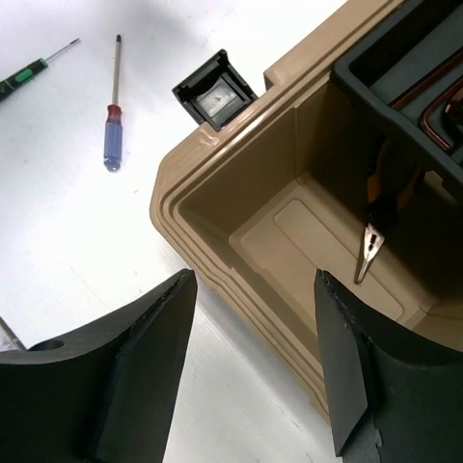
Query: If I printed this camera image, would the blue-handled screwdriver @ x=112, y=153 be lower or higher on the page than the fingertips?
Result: Higher.
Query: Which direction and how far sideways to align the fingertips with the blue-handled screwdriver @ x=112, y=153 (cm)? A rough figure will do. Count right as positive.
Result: -17
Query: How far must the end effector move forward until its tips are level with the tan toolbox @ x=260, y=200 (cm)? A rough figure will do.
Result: 19
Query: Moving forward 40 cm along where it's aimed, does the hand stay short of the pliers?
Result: No.
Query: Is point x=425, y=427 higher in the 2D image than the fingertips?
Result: No.
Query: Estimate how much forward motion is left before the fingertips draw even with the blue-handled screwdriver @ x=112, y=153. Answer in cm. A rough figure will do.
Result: 26
